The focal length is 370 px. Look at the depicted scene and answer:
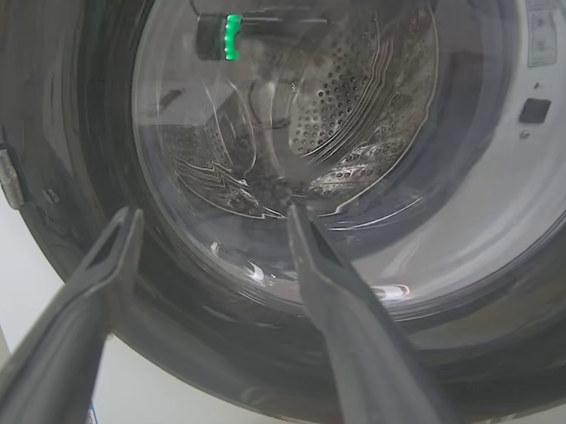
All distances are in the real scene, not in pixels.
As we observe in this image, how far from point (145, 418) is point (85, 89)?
0.405m

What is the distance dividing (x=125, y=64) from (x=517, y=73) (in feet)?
1.078

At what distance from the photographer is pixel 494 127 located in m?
0.370

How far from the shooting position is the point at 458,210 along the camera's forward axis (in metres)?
0.397

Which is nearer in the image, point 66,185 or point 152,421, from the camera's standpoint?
point 66,185

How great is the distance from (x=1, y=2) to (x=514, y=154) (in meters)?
0.428

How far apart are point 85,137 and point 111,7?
3.56 inches

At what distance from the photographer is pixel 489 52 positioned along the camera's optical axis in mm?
336

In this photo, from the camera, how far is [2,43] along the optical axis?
7.82 inches

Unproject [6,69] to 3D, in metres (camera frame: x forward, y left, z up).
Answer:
(0.206, 0.173, 0.090)

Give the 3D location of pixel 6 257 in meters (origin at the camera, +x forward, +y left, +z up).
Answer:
(0.302, 0.247, -0.042)

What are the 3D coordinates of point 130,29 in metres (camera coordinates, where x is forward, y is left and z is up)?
(0.242, 0.105, 0.127)

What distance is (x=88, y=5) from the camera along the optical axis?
8.37 inches

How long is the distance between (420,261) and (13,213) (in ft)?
1.242

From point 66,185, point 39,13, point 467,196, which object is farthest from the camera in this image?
point 467,196

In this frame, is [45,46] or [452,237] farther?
[452,237]

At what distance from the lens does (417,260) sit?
0.399 meters

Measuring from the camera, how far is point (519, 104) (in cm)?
36.3

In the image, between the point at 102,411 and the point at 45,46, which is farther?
the point at 102,411

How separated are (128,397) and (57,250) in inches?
9.58

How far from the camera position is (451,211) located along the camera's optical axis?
0.399m

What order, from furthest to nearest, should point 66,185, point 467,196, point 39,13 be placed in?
point 467,196, point 66,185, point 39,13

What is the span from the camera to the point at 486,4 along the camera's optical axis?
316mm
